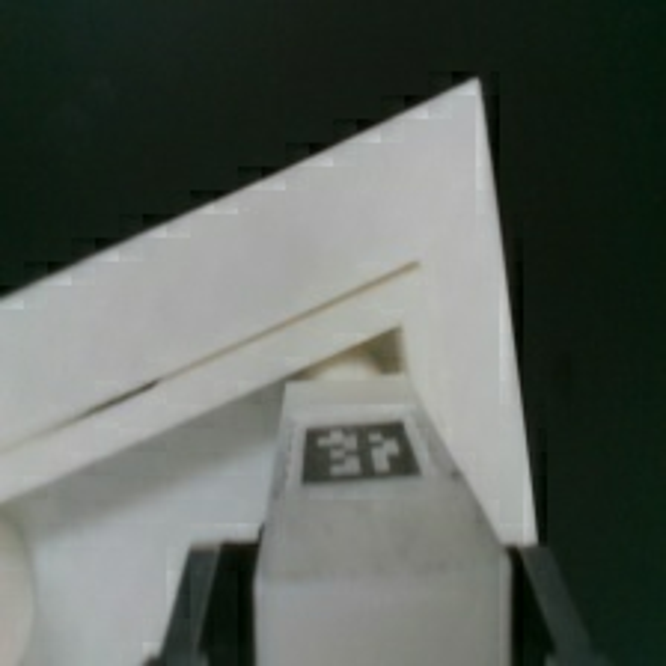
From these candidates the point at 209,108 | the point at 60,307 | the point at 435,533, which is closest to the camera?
the point at 435,533

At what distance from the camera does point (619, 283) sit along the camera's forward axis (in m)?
0.147

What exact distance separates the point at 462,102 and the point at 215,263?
6.4cm

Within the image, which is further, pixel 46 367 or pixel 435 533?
pixel 46 367

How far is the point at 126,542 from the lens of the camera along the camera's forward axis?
148mm

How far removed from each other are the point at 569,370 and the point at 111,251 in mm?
134

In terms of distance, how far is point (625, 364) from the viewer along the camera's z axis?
14.9cm

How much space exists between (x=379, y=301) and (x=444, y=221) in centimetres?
2.0

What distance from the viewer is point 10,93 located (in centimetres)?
13.7

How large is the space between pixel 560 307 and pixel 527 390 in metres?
0.018

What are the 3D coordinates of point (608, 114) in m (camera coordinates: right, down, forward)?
(0.082, -0.036, 0.143)

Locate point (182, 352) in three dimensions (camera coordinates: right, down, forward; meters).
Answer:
(-0.039, 0.003, 0.117)

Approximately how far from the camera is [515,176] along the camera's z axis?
0.471 ft

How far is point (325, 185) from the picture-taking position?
0.114 metres

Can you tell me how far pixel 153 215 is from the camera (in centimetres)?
14.1

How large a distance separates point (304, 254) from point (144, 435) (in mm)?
48

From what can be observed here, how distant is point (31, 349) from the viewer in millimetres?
116

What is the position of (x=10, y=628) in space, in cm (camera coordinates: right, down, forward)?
(-9.3, 4.8, 13.2)

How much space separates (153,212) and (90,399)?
38mm

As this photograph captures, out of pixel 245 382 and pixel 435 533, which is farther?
pixel 245 382

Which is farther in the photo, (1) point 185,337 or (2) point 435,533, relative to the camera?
(1) point 185,337

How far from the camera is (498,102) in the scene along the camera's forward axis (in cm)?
14.2

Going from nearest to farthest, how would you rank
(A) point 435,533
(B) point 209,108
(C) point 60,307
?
(A) point 435,533, (C) point 60,307, (B) point 209,108
